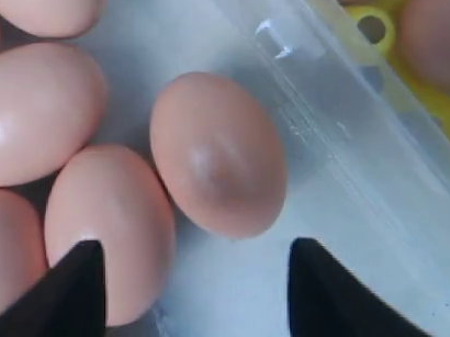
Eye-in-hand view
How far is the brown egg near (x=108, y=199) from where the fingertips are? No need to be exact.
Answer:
5 cm
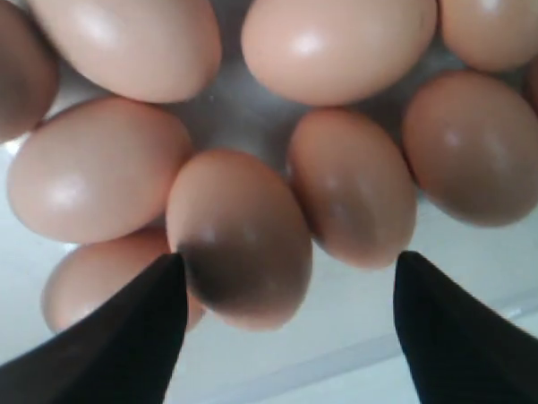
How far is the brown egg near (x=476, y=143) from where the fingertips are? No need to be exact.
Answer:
7 cm
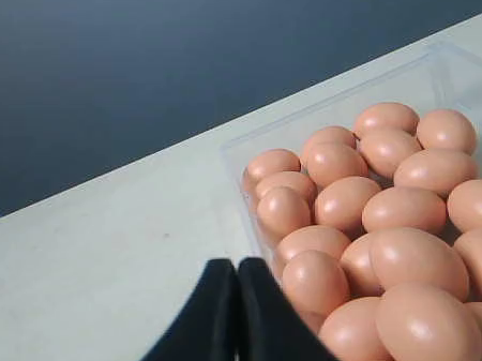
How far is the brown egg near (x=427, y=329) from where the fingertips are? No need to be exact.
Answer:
17 cm
